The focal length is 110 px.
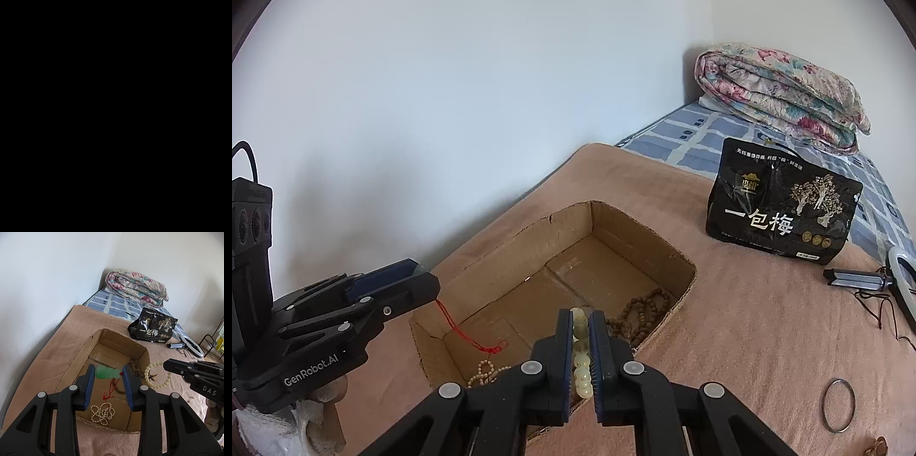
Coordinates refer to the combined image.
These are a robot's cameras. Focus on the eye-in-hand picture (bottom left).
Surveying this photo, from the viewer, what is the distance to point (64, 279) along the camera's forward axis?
0.29 meters

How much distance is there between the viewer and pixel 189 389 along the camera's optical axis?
12.65 inches

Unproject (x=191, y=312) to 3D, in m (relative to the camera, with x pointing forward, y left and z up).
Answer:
(1.490, -1.477, 0.567)

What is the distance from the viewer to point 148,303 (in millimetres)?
1086

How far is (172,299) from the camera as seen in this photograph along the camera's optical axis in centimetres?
142.1

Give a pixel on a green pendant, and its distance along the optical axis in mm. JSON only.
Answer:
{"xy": [106, 373], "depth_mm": 117}

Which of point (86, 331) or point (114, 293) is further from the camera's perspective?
point (114, 293)

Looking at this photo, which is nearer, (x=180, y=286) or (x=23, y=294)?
(x=23, y=294)

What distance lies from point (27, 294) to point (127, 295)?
3.411ft

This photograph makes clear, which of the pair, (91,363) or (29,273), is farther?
(91,363)

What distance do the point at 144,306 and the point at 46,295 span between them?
3.403 ft

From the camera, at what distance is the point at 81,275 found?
1.386ft

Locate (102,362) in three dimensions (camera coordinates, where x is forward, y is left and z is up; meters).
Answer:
(0.299, 0.027, -0.052)

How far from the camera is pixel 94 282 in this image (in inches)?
28.65

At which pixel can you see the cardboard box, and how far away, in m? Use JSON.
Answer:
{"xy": [80, 356], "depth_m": 0.235}

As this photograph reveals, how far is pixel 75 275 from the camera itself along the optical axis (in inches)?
14.14

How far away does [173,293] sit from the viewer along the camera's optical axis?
4.426 ft

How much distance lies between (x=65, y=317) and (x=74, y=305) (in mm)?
95

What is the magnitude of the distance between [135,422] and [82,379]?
18.2 centimetres
